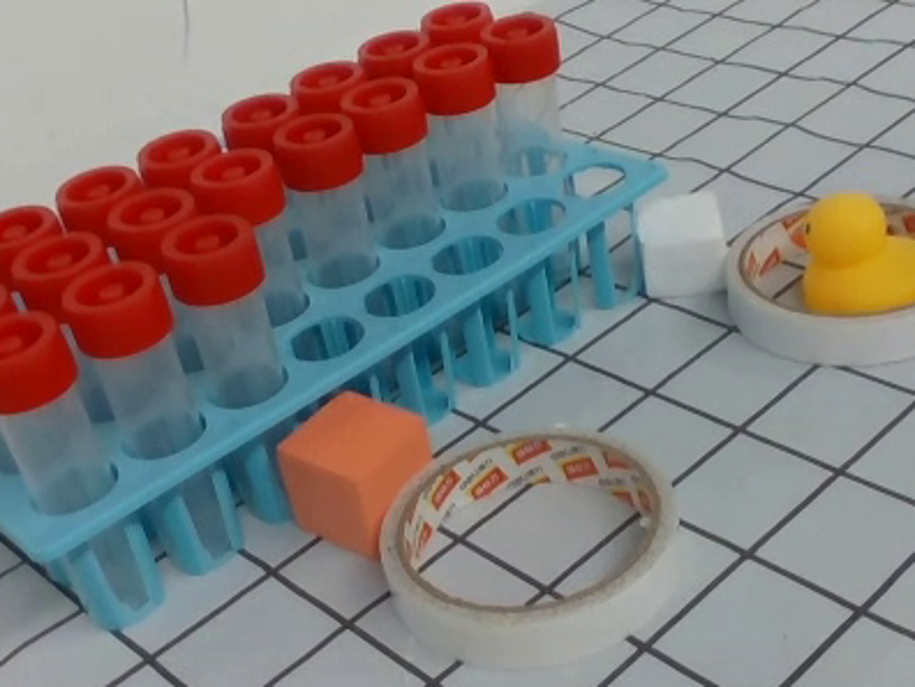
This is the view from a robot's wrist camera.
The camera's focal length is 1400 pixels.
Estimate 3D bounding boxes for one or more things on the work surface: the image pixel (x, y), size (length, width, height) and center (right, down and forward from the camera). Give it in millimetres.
- white tape roll: [560, 632]; [91, 89, 17]; [23, 63, 432] mm

